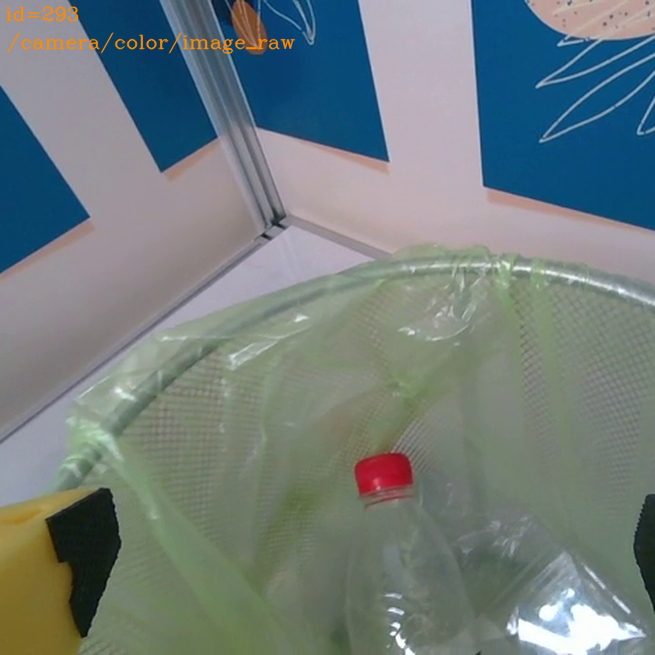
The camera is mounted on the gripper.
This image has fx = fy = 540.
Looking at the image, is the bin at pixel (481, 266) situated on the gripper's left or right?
Right
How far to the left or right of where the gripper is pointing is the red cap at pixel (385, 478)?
0.6 cm to the right
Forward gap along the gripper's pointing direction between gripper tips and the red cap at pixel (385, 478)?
About 15.6 cm
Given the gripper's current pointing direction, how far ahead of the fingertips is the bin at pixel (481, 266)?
About 13.7 cm
